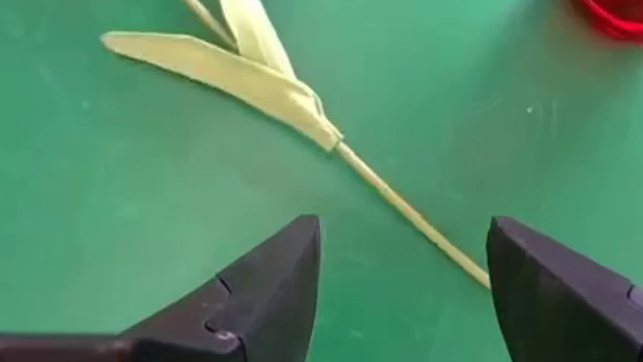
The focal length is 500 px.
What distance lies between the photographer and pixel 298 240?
9.3cm

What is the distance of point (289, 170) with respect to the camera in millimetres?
200

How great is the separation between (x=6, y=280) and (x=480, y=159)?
0.187 meters

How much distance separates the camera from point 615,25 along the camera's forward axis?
0.197m

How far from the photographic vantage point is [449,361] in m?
0.194

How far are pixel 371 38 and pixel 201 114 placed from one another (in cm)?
7.8

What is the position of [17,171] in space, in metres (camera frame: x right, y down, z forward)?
(-0.116, -0.004, 0.196)

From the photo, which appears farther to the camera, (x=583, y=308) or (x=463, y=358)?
(x=463, y=358)

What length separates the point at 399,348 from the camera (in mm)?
194

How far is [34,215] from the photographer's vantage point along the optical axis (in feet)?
0.636

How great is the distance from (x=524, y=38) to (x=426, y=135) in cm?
6.5

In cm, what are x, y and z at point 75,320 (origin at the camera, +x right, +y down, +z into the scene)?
(-8.9, 5.1, 18.9)

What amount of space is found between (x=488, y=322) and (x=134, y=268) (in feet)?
0.450

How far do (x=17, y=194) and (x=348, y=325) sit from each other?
135mm

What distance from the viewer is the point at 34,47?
0.666ft

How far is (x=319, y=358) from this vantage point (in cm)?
19.1

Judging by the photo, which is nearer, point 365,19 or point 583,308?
point 583,308

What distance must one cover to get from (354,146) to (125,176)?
9.0 cm

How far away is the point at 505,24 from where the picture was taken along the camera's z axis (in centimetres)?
21.5

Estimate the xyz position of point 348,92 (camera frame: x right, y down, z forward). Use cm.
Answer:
(1.2, -3.7, 20.6)

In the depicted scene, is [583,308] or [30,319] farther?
[30,319]
